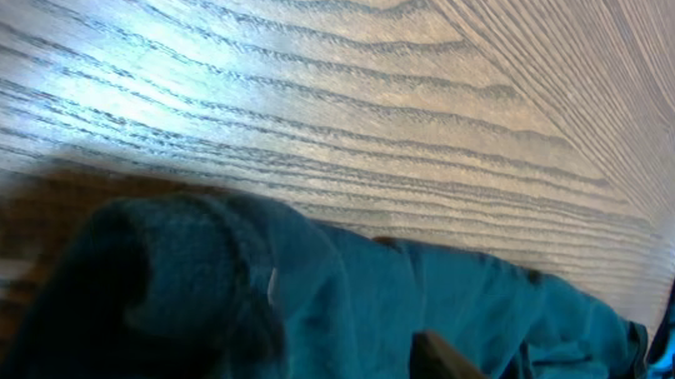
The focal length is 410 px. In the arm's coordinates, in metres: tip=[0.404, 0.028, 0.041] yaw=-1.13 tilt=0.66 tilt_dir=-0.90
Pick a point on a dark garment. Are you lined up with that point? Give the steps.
Dark garment: at (153, 329)
Spot straight below the gripper: (265, 290)
Gap right in the image ≈ -0.032 m
Gap up in the image ≈ 0.002 m
Image right, in the arm's axes = (cos(yaw), sin(yaw)) = (cos(-1.13), sin(-1.13)) = (0.427, -0.904)
Image up, in the arm's axes = (-sin(yaw), cos(yaw)) = (0.904, 0.427)
Move = gap right · image right + gap up · image up = -0.032 · (0.427, -0.904) + 0.002 · (0.904, 0.427) = (-0.012, 0.030) m
New position = tip + move = (0.404, 0.028) + (-0.012, 0.030) = (0.392, 0.058) m
Length of the move = √((-0.012)² + 0.030²) = 0.032 m
Lined up (within 0.02 m)? 0.032 ≥ 0.02, so no
